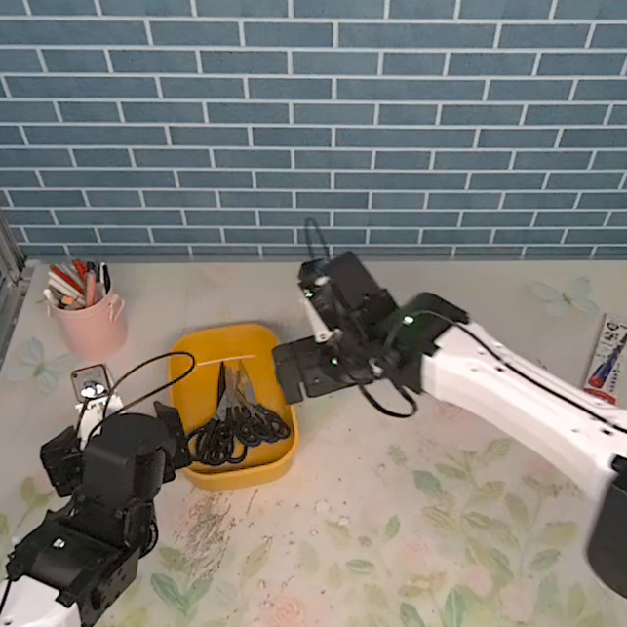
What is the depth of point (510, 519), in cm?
93.7
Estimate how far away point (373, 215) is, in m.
1.197
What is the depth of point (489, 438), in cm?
101.3
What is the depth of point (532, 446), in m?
0.575
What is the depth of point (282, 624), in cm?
85.1
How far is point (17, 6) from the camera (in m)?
0.928
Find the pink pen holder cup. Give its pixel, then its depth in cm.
(97, 331), 107.1 cm
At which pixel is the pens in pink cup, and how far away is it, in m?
(78, 284), 1.062 m
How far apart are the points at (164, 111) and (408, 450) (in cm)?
60.0
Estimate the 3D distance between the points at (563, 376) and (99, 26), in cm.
81.8
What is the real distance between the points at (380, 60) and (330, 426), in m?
0.515
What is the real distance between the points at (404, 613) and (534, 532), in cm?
20.4
